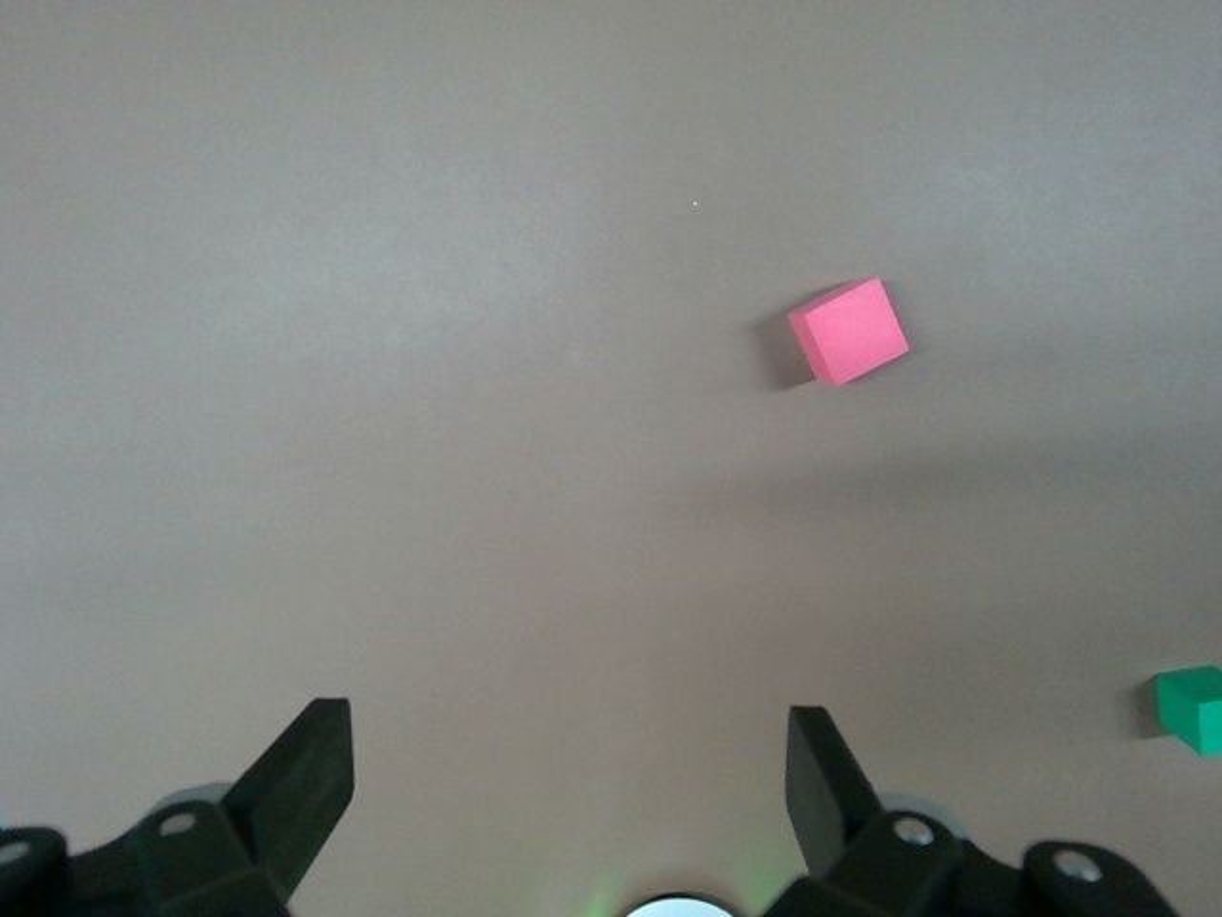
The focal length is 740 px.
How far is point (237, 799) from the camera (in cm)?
11.5
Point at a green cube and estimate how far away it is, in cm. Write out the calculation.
Location: (1190, 692)
Opposite edges: (1188, 669), (1188, 744)
Span in pixels = 744 - 669 = 75 px
Actual span: about 6.3 cm
Distance = focal length * actual span / span in pixels = 740 * 6.3 / 75 = 62.2 cm
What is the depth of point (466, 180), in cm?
58.1
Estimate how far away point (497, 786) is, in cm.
69.4
